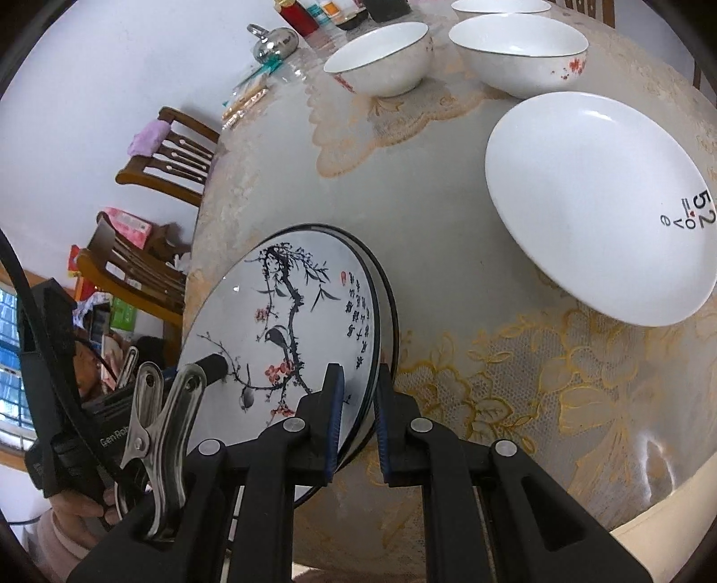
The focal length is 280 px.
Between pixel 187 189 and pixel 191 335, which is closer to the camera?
pixel 191 335

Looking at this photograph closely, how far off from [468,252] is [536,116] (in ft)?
0.37

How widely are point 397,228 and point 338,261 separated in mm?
61

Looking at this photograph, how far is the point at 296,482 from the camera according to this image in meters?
0.07

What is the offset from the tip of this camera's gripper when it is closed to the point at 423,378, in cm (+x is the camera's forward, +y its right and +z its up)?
(2.2, 3.6, -0.8)

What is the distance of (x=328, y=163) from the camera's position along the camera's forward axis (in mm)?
253

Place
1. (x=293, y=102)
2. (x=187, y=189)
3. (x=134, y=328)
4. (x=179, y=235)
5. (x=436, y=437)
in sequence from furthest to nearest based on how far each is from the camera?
1. (x=179, y=235)
2. (x=134, y=328)
3. (x=187, y=189)
4. (x=293, y=102)
5. (x=436, y=437)

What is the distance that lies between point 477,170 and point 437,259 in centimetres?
7.7

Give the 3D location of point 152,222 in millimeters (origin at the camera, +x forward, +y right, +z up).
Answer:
(1324, -1299, 497)

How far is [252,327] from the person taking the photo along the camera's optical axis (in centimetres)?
18.7

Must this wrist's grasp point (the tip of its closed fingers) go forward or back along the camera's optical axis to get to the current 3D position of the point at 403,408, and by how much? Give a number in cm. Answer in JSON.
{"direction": "back", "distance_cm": 3.9}

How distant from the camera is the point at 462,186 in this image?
0.17 m

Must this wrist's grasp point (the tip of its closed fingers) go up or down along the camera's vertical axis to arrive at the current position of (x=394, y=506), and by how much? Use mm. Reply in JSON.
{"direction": "down", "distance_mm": 88}

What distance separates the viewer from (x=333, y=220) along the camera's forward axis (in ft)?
0.73

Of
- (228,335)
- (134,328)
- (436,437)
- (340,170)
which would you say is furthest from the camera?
(134,328)

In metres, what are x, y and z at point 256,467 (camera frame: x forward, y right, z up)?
(0.060, -0.027, -0.044)

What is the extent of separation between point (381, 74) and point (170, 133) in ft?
3.38

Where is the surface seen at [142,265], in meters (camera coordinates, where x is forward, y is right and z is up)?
(0.661, -0.676, 0.113)

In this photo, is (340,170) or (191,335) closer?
(191,335)

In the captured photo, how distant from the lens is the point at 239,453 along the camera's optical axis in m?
0.07

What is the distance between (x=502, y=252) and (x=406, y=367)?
9.0 centimetres

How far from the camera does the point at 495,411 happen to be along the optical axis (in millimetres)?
126

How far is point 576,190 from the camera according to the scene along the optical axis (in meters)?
0.12

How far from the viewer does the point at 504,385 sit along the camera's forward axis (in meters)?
0.13

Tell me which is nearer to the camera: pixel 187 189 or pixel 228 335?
pixel 228 335

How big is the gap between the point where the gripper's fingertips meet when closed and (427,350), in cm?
4.7

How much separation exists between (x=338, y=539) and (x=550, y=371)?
0.18 m
